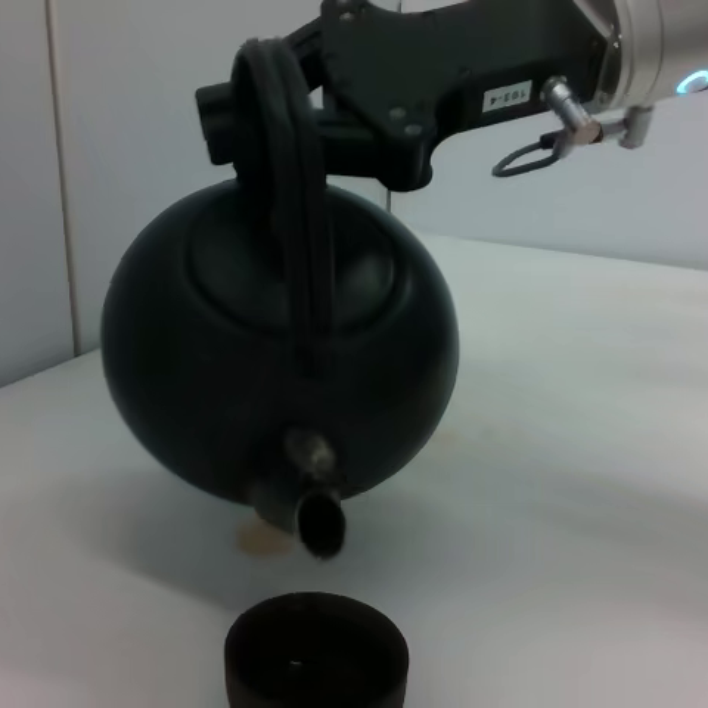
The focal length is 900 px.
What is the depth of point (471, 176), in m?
0.791
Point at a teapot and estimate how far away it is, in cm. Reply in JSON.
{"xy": [279, 345], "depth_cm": 26.1}
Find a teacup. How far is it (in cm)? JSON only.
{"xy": [313, 665], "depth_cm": 27.8}
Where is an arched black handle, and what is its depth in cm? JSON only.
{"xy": [291, 162], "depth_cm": 24.3}
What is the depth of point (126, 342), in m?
0.281
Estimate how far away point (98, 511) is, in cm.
37.7
